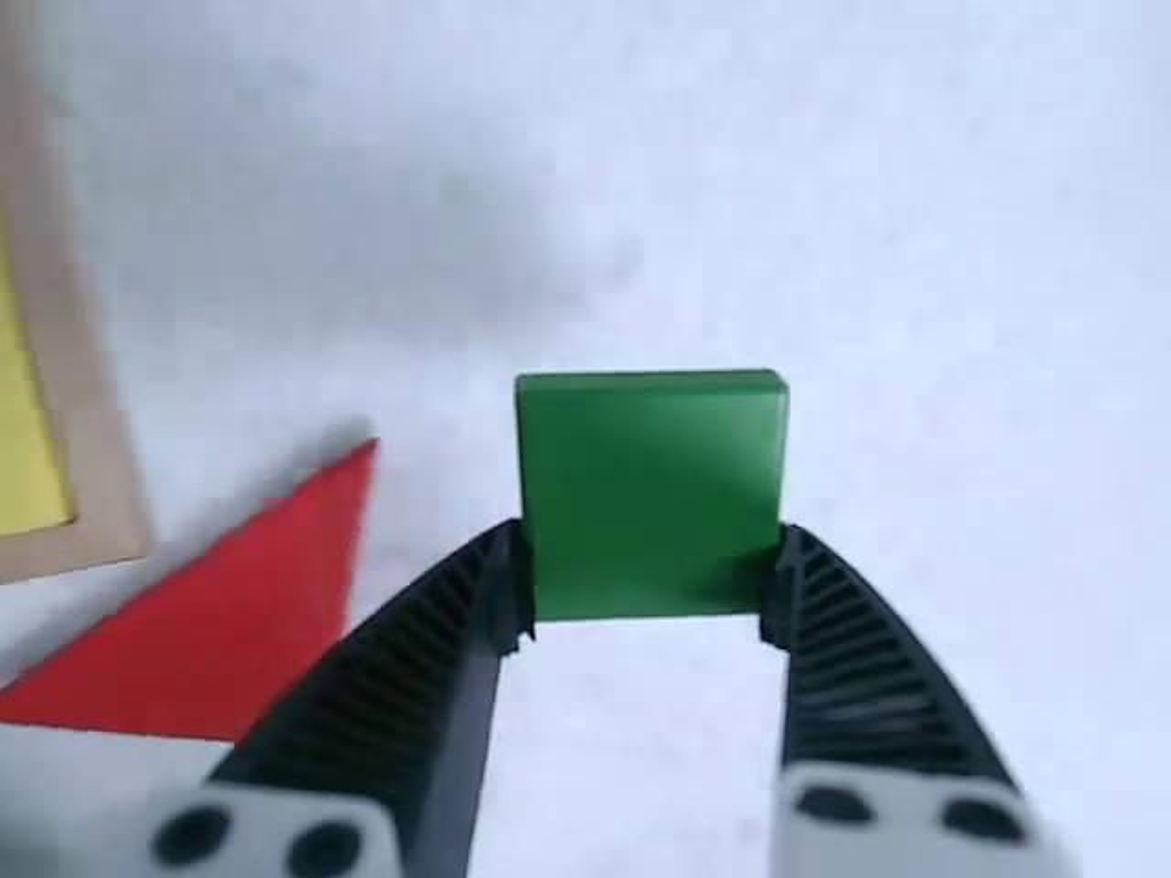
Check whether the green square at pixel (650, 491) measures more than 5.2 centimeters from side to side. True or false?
False
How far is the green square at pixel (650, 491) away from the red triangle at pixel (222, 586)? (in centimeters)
9.3
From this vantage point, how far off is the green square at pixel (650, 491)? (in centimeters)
12.0
